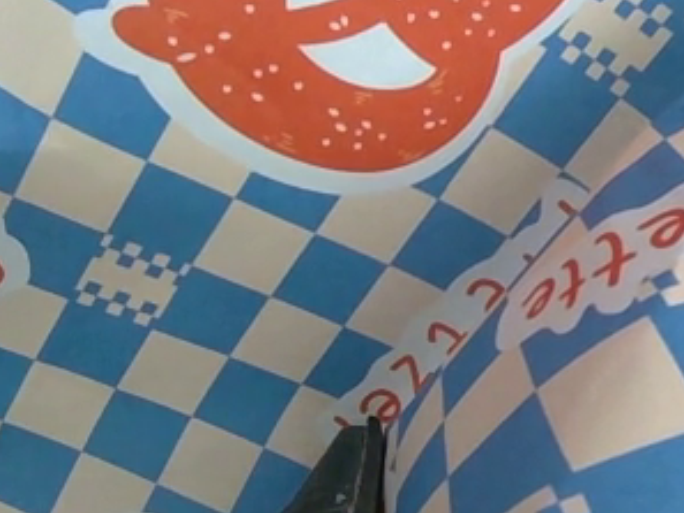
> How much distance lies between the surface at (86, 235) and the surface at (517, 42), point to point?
That's roughly 7 centimetres.
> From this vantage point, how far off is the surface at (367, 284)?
Around 16 centimetres.
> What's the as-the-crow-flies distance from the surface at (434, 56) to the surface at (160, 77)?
Close to 4 centimetres.
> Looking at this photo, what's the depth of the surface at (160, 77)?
I'd estimate 15 centimetres.
